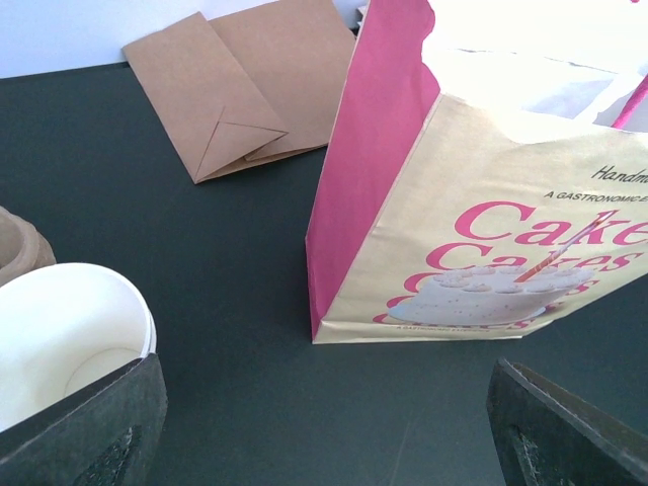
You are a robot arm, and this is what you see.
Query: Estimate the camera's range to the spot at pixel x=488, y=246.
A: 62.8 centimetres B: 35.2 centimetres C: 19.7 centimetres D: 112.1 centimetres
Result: C
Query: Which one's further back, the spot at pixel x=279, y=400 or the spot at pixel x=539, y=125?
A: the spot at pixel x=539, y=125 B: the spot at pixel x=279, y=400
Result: B
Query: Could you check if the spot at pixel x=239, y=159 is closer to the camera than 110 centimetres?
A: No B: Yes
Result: B
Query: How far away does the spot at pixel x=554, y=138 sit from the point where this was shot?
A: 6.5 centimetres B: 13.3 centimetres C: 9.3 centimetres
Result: B
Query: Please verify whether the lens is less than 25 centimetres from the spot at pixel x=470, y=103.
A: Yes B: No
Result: A
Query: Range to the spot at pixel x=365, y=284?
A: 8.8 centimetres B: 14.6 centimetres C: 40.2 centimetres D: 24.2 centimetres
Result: D
